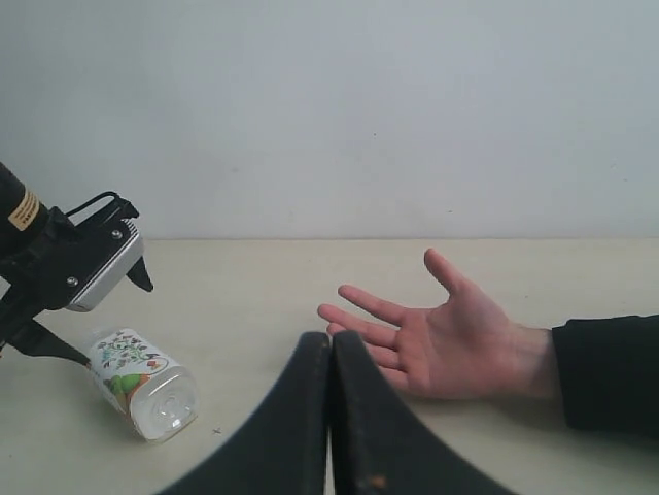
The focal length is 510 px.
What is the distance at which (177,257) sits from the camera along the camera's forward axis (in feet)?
2.792

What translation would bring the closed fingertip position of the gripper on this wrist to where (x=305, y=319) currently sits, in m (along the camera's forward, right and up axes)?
(0.505, -0.029, -0.079)

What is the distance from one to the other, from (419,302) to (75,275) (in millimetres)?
384

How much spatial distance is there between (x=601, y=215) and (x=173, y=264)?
0.634 m

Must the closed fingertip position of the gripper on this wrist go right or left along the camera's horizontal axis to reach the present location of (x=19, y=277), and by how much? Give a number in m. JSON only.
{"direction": "left", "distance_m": 0.223}

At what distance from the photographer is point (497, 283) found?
0.625 metres

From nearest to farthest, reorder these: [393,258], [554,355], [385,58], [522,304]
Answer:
[554,355] → [522,304] → [385,58] → [393,258]

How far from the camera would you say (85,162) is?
2.943ft

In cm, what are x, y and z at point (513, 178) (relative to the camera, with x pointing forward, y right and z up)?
(67.7, 24.6, 6.4)

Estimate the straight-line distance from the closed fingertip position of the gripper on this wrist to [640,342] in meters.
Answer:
0.305

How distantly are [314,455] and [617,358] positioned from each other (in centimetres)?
34.2

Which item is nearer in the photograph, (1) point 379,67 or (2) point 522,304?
(2) point 522,304

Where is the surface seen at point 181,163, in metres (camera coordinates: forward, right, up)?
(0.835, -0.240, 0.105)

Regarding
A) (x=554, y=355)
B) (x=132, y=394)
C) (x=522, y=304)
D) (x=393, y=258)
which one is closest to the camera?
(x=554, y=355)

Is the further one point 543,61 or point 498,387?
point 543,61

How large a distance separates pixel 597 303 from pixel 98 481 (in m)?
0.528

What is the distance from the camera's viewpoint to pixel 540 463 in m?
0.397

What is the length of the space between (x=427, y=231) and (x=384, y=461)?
703mm

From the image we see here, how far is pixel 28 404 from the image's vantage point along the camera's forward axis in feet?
1.855

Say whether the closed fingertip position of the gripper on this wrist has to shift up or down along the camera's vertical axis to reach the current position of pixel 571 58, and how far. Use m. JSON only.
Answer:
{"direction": "up", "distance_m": 0.227}

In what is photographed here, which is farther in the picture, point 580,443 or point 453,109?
point 453,109

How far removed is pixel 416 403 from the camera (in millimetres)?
469

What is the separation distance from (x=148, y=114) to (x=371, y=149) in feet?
1.187

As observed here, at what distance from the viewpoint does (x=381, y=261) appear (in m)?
0.720

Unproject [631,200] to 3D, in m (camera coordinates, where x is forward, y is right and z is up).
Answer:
(0.645, 0.382, 0.034)

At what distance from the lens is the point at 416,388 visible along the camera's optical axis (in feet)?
1.351

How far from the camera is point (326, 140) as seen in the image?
0.733 meters
